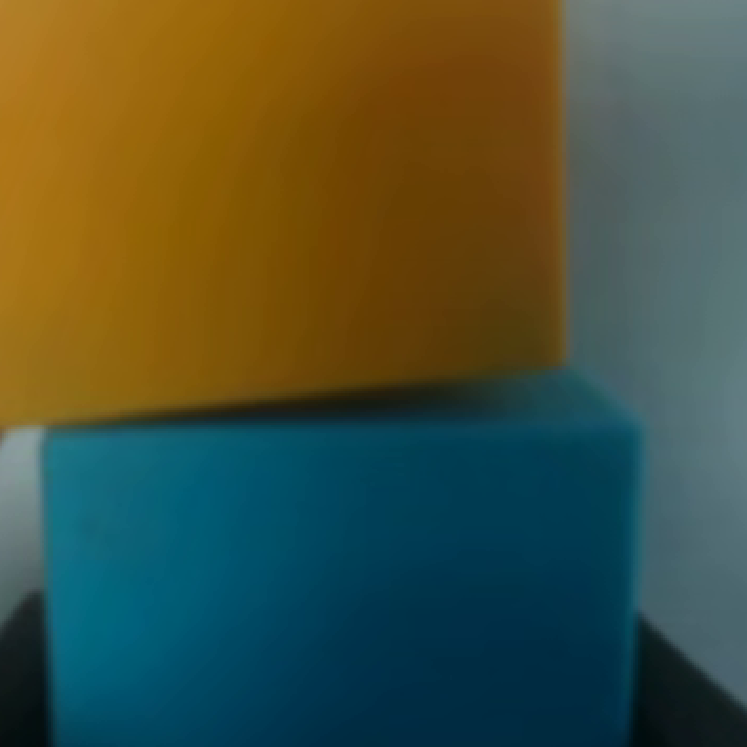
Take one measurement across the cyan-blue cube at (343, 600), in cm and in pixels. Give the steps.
Physical size ≈ 4.2 cm
Opposite edges: (47, 600), (632, 600)
Size in the image = 632 - 47 = 585 px
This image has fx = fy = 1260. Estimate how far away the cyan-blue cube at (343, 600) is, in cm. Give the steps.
Distance = focal length · physical size / size in the image = 1260 · 4.2 / 585 = 9.0 cm
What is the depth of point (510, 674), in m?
0.092
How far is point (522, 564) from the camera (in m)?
0.090
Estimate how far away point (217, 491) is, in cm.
8.8
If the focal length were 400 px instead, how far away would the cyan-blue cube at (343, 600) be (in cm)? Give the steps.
Distance = focal length · physical size / size in the image = 400 · 4.2 / 585 = 2.9 cm
